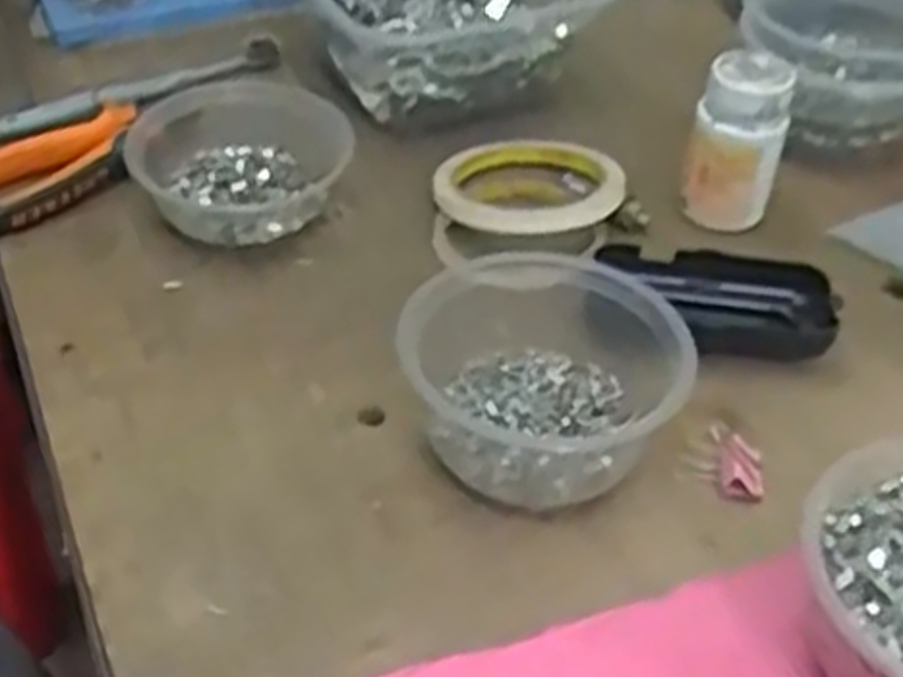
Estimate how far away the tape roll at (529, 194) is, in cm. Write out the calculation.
Opposite edges: (432, 188), (626, 188)
Physical size ≈ 10.3 cm
Apparent size = 626 - 432 = 194 px
Focal length ≈ 1290 px
Distance from the camera = focal length × physical size / apparent size = 1290 × 10.3 / 194 = 68.5 cm
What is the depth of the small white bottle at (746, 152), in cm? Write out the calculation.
Opposite edges: (757, 50), (717, 232)
Physical size ≈ 9.4 cm
Apparent size = √((757 - 717)² + (232 - 50)²) = 186 px
Distance from the camera = focal length × physical size / apparent size = 1290 × 9.4 / 186 = 65.2 cm
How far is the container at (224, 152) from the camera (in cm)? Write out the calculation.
Opposite edges: (123, 154), (353, 154)
Physical size ≈ 12.4 cm
Apparent size = 353 - 123 = 230 px
Distance from the camera = focal length × physical size / apparent size = 1290 × 12.4 / 230 = 69.5 cm
